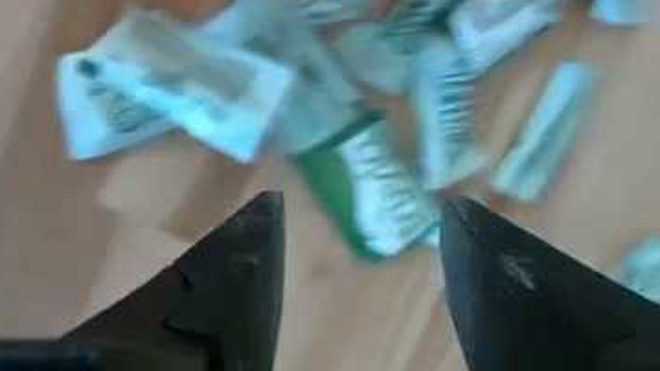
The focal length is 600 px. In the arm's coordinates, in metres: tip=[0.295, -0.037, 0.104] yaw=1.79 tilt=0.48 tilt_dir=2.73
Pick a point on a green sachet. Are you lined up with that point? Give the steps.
Green sachet: pixel (366, 191)
Where the gripper would land: (258, 186)
Gap right in the image: about 0.038 m
Gap up in the image: about -0.002 m
Image right, in the arm's axes = (cos(yaw), sin(yaw)) = (cos(1.79), sin(1.79)) = (-0.217, 0.976)
Image up, in the arm's axes = (-sin(yaw), cos(yaw)) = (-0.976, -0.217)
Move = gap right * image right + gap up * image up = 0.038 * (-0.217, 0.976) + (-0.002) * (-0.976, -0.217) = (-0.006, 0.038) m
Target = tip + move = (0.295, -0.037) + (-0.006, 0.038) = (0.289, 0.001) m
Distance to move = sqrt((-0.006)^2 + 0.038^2) = 0.038 m
Lined up (within 0.02 m)? 0.038 >= 0.02, so no
